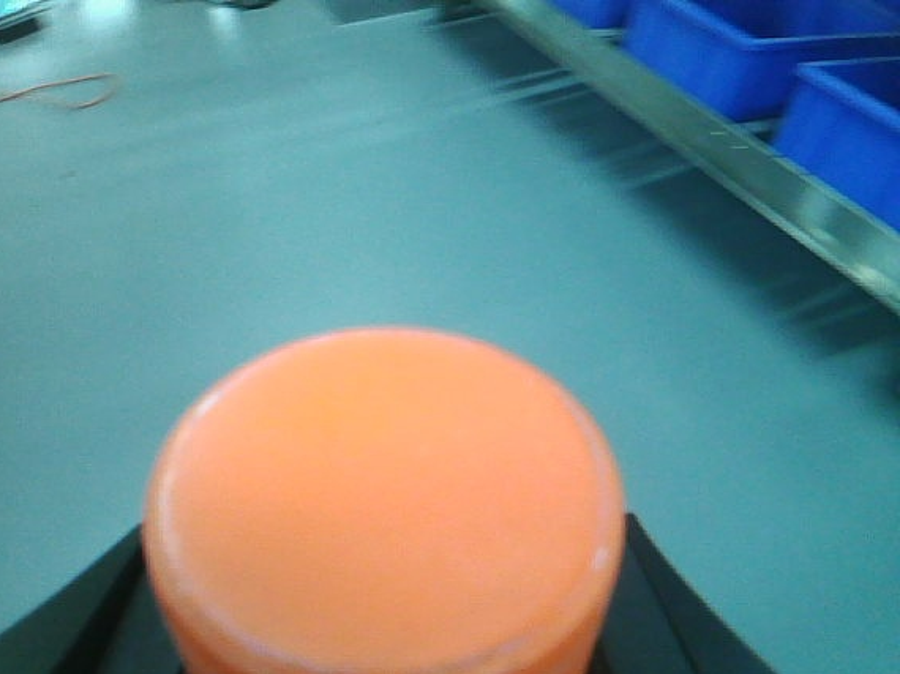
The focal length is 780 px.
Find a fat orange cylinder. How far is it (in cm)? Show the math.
Location: (381, 488)
Opposite edges: (144, 542), (622, 542)
Apparent size = 622 - 144 = 478 px
Actual size ≈ 4.8 cm
Depth = focal length * actual size / apparent size = 780 * 4.8 / 478 = 7.8 cm
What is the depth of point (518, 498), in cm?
8.1
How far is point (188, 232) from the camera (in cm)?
178.2
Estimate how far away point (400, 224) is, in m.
1.821
